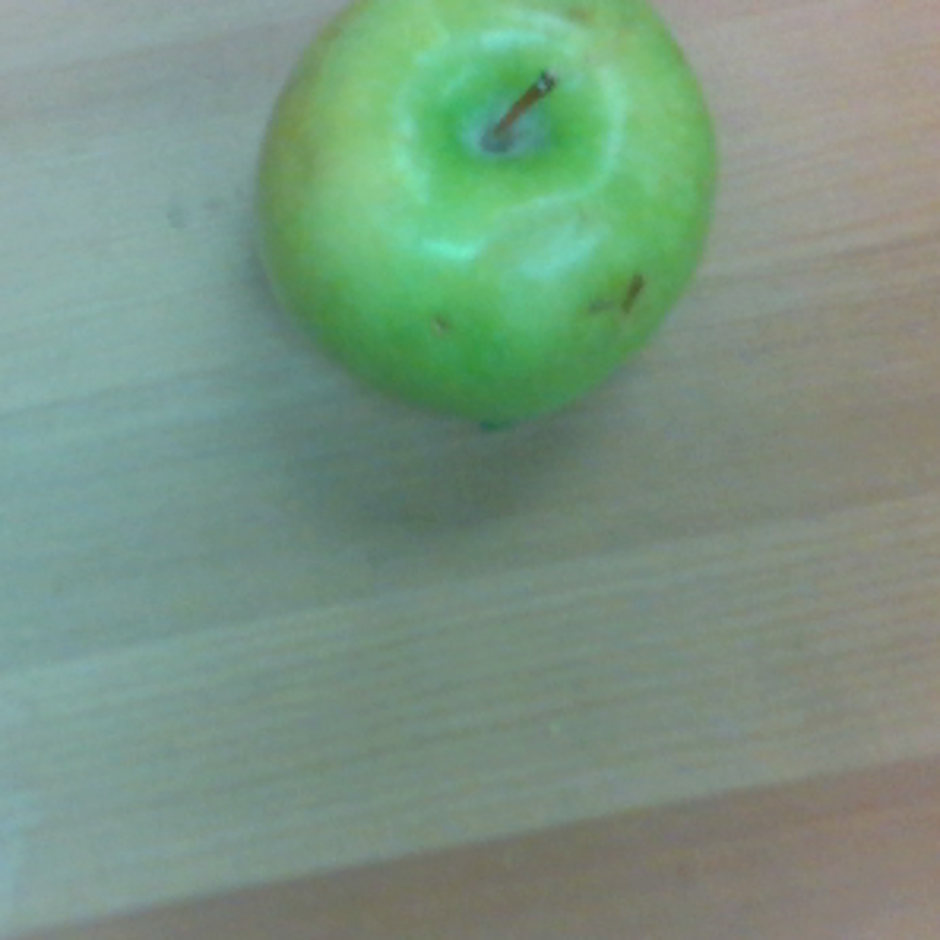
Question: Can you tell whether the green apple is broader than 0.1 m?
Answer: no

Question: How far does the green apple lie from the point of view of this shot in m?
Answer: about 0.265 m

